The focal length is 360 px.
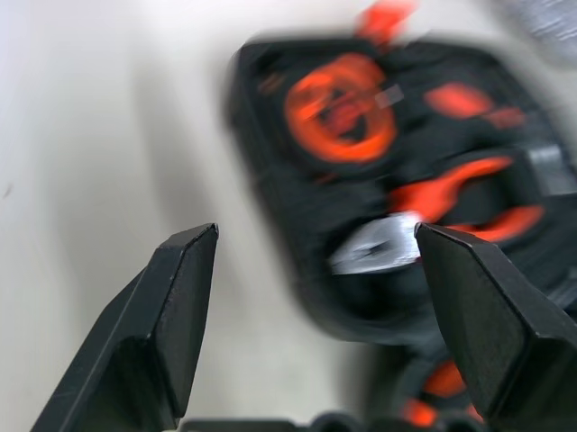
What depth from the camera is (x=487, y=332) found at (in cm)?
7.0

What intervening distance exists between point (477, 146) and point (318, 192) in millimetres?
99

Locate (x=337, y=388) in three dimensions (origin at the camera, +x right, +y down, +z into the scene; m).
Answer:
(0.019, 0.064, 0.133)

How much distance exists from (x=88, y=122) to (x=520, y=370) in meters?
0.154

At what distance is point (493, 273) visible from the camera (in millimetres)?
71

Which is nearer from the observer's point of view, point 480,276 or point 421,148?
point 480,276

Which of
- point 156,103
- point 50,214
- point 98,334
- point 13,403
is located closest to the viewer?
point 98,334

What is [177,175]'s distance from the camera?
14.3cm

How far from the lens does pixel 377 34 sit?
195 millimetres

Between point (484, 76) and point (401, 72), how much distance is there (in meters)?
0.070

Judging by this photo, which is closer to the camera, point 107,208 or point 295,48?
point 107,208

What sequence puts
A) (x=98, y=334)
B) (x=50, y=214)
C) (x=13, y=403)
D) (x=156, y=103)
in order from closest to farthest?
(x=98, y=334)
(x=13, y=403)
(x=50, y=214)
(x=156, y=103)

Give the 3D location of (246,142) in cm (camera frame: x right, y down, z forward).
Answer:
(-1.7, -3.2, 14.9)

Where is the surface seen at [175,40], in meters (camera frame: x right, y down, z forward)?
(-0.053, -0.085, 0.167)

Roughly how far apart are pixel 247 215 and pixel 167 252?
0.239 ft

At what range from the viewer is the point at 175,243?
0.081 metres

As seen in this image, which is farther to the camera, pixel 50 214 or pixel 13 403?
pixel 50 214

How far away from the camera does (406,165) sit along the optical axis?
0.533 feet

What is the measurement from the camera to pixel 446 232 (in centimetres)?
9.1

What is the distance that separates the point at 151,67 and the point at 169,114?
0.99 inches

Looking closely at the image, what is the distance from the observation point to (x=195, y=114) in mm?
157

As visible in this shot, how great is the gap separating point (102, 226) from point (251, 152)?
63 mm

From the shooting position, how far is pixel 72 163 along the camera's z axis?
0.422 feet
